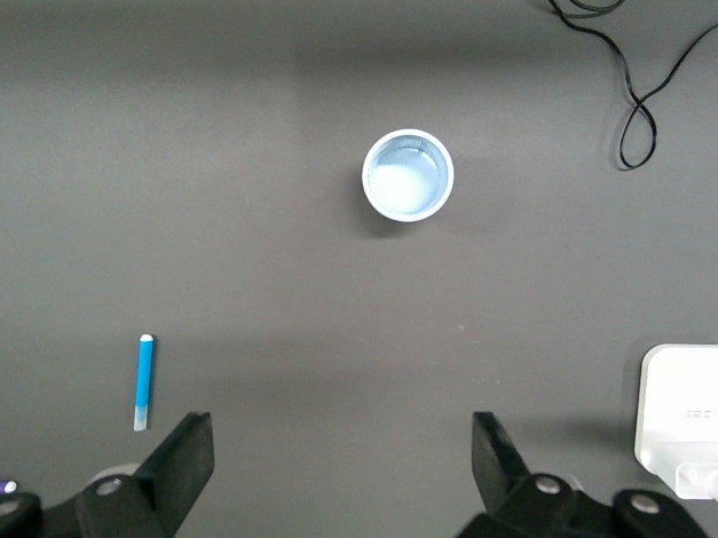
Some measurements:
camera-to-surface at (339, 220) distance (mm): 547
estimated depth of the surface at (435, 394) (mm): 570
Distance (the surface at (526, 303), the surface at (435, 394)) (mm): 162
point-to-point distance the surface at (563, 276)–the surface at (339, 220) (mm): 284
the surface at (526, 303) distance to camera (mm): 547
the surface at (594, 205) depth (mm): 527
